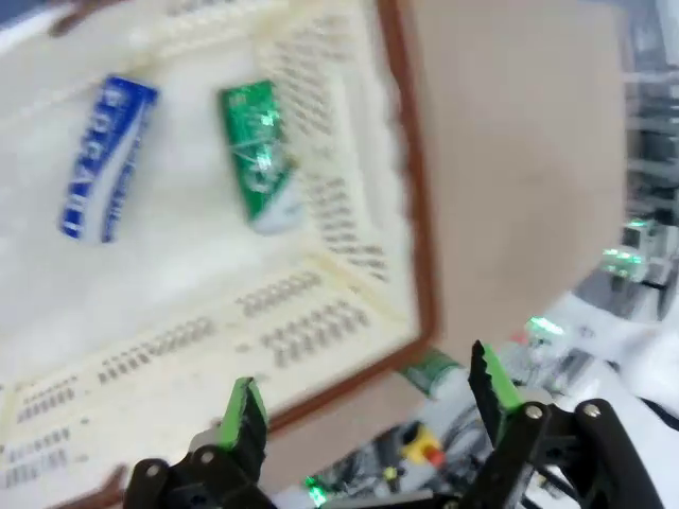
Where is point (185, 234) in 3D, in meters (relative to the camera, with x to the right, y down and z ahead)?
(-0.146, -0.025, 0.341)

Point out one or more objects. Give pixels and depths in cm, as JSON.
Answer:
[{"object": "green can", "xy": [256, 158], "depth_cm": 30.3}, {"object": "blue can", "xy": [106, 156], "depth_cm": 24.6}]

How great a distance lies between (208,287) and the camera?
367 millimetres

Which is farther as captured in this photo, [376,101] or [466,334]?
[466,334]

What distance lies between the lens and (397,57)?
0.17 metres

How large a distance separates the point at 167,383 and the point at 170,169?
18.5 cm

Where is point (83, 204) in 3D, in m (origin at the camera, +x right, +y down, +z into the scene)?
(-0.197, -0.044, 0.247)

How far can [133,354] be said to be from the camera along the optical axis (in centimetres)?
31.5

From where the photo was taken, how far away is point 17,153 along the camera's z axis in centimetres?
24.0

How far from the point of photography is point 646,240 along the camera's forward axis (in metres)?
2.17

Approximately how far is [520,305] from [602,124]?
0.42m

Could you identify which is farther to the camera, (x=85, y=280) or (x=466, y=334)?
(x=466, y=334)

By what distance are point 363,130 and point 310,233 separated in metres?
0.18

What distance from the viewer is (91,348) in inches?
12.68

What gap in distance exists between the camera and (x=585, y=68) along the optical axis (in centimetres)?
55.2

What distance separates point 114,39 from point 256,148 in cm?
15.3

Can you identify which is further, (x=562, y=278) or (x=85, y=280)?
(x=562, y=278)

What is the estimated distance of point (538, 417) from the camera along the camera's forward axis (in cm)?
9.1
